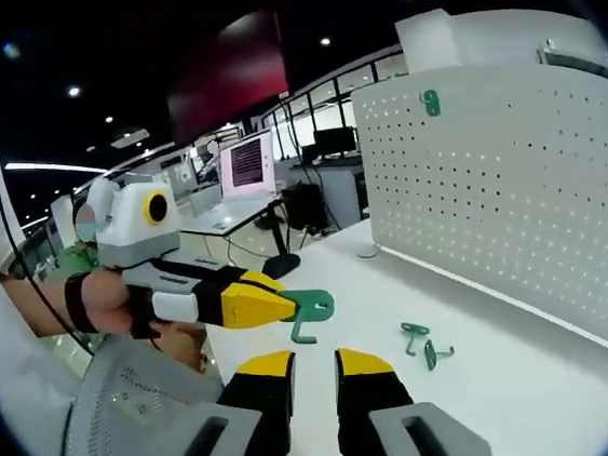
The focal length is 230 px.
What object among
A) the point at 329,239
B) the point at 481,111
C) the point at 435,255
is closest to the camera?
the point at 481,111

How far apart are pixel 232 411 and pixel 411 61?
3079mm

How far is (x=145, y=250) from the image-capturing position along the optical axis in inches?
5.87

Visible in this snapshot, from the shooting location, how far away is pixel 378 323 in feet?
1.040

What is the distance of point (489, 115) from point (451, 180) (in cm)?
13.2

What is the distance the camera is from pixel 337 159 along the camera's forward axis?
9.298ft

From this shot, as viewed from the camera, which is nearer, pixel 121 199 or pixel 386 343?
pixel 121 199

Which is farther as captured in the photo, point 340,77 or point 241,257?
point 340,77

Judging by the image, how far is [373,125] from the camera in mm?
411

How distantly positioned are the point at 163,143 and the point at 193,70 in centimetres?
567.2

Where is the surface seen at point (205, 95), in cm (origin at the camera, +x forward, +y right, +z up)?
(65.2, -34.7, 47.0)

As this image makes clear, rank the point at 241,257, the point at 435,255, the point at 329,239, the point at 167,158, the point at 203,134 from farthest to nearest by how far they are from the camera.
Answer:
1. the point at 167,158
2. the point at 241,257
3. the point at 203,134
4. the point at 329,239
5. the point at 435,255

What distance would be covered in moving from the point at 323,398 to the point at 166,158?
21.394 ft

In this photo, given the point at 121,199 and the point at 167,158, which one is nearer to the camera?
the point at 121,199

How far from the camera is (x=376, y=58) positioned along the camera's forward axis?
2.951 metres

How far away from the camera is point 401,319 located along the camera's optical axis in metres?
0.311

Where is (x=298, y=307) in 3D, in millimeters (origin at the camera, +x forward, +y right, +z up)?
(146, -4, -53)

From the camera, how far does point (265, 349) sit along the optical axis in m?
0.317

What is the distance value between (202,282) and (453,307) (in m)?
0.359

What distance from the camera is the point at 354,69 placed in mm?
3450

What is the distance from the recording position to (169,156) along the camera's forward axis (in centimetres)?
516.0

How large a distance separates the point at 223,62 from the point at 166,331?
765 mm

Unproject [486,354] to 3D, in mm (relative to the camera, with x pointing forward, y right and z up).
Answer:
(193, 241, -164)
